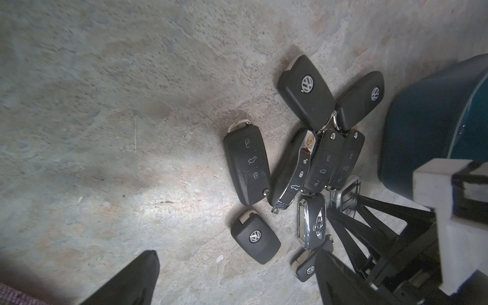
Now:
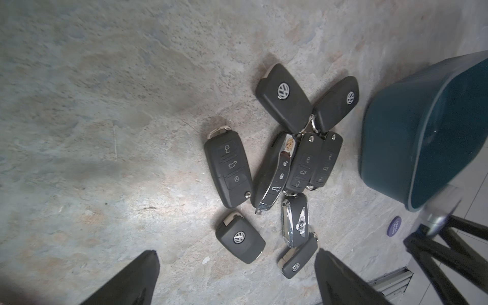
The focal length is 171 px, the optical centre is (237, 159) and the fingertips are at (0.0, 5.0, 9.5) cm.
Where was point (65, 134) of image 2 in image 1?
[86, 123]
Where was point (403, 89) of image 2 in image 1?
[433, 85]
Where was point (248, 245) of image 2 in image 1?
[264, 245]
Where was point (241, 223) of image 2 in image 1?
[257, 221]
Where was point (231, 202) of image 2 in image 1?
[249, 199]
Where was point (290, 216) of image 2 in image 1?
[307, 217]
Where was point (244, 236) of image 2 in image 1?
[260, 235]
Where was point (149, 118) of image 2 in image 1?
[169, 109]
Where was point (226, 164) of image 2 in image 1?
[245, 159]
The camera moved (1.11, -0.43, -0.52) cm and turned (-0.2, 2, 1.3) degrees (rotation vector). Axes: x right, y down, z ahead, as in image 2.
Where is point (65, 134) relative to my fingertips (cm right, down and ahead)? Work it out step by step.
Match in image 1: (86, 123)
Lens distortion: small, but non-square pixels can throw off triangulation
Estimated depth ≈ 10.5 cm
Right of the camera = (x - centre x) × depth / focal length = (65 - 237) × 10.5 / 171 = -10.6 cm
Down from the camera = (y - centre y) × depth / focal length = (134 - 159) × 10.5 / 171 = -1.5 cm
Offset = (right, down, depth) - fingertips = (-10.6, -1.5, 10.5) - (0.0, 5.0, 9.5) = (-10.6, -6.5, 1.0) cm
Would the fingertips close on that exact spot? no
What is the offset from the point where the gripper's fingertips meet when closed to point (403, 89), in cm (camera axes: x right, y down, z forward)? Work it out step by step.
Match in image 1: (433, 85)
Lens distortion: small
With the camera's turn undone = (433, 85) rotated by (0.2, -2, -1.3) degrees = (418, 83)
Disparity in x = 418 - 403 = 15 px
Pixels from centre = 418 - 237 = 181 px
Depth = (focal length × move right - pixels from centre × move ahead) / disparity = (171 × 1.11 - 181 × (-0.52)) / 15 = (189.81 - (-94.12)) / 15 = 283.93 / 15 = 18.9 cm
Right of the camera ≈ 18.5 cm
Down from the camera ≈ -7.4 cm
Offset = (right, down, depth) - fingertips = (18.5, -7.4, 18.9) - (0.0, 5.0, 9.5) = (18.5, -12.4, 9.4) cm
Would the fingertips close on that exact spot? no
